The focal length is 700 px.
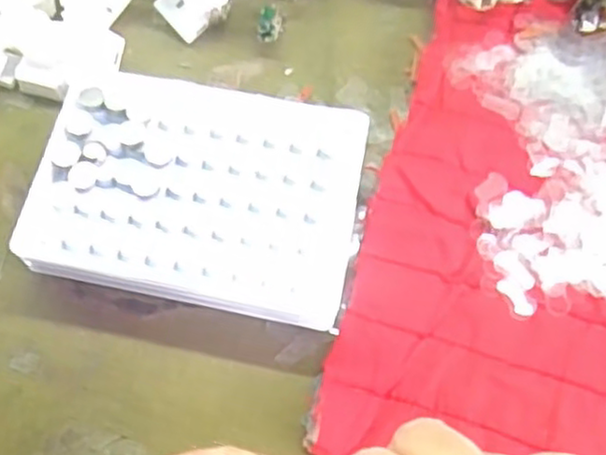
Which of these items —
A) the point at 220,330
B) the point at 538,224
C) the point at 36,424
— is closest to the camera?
the point at 36,424

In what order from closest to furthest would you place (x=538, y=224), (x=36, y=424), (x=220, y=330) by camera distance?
1. (x=36, y=424)
2. (x=220, y=330)
3. (x=538, y=224)

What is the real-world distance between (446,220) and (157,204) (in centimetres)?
12.3

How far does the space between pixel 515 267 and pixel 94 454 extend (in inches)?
7.33

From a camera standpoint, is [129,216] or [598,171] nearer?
[129,216]

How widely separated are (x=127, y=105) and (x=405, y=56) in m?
0.143

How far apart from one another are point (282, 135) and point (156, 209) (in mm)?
65

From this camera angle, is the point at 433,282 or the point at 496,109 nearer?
the point at 433,282

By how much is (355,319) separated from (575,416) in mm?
88

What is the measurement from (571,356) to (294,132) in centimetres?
14.3

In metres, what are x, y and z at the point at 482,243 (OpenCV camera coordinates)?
(0.074, 0.007, 0.308)

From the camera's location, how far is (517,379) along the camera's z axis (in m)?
0.284

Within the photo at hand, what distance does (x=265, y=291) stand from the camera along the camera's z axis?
0.894 feet

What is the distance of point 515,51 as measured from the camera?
1.183 feet

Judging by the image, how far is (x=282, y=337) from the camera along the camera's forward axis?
28.7 cm

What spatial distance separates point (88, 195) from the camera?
0.921ft

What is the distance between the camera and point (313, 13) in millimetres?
372

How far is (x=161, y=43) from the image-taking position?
0.355m

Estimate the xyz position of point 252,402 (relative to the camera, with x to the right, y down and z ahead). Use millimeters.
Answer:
(-20, 69, 275)

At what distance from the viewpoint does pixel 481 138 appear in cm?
33.4

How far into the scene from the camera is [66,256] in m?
0.270

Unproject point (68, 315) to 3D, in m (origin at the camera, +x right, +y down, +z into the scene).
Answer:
(-0.098, 0.037, 0.282)
